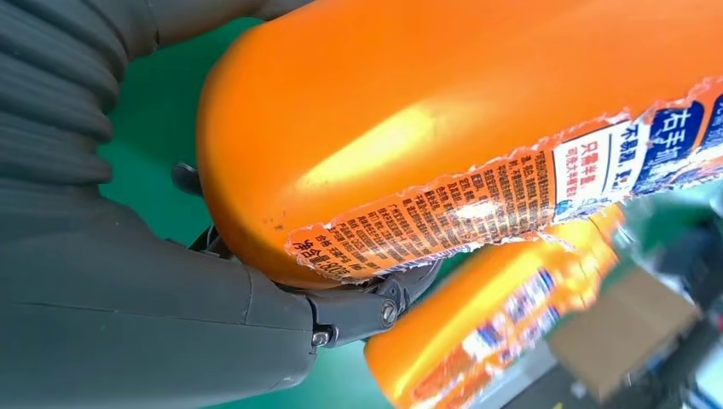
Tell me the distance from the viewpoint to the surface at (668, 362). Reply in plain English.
In this image, the depth of the surface at (668, 362) is roughly 56.9 cm.
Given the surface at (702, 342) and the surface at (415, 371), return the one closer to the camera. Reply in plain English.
The surface at (702, 342) and the surface at (415, 371) differ in depth, and the closer of them is the surface at (415, 371).
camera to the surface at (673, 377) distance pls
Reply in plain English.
The distance from the camera to the surface at (673, 377) is 56.4 cm.
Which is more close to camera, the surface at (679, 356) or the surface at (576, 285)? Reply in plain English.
When the surface at (679, 356) and the surface at (576, 285) are compared by distance to the camera, the closer is the surface at (576, 285).
